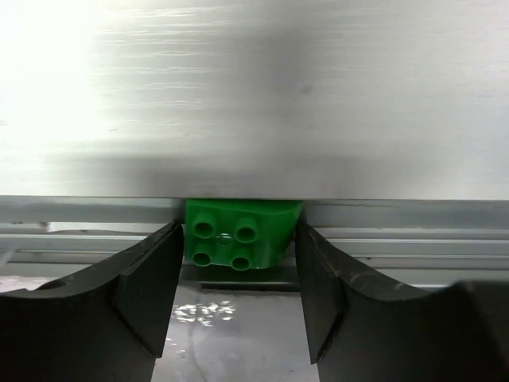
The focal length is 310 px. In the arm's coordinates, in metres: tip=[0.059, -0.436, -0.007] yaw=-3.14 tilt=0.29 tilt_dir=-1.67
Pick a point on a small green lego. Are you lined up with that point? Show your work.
Small green lego: at (241, 234)
Spot straight below the gripper: (237, 229)
Gap right in the picture: about 0.002 m
Gap up in the picture: about 0.017 m
Picture right, in the arm's axes = (cos(yaw), sin(yaw)) = (cos(-3.14), sin(-3.14)) = (-1.000, -0.002)
Picture up, in the arm's axes = (-sin(yaw), cos(yaw)) = (0.002, -1.000)
Move = gap right * picture right + gap up * picture up = 0.002 * (-1.000, -0.002) + 0.017 * (0.002, -1.000) = (-0.002, -0.017) m
Goal = tip + move = (0.059, -0.436) + (-0.002, -0.017) = (0.057, -0.453) m
Length of the move = sqrt((-0.002)^2 + (-0.017)^2) = 0.017 m
Lined up (within 0.02 m)? 0.017 < 0.02, so yes
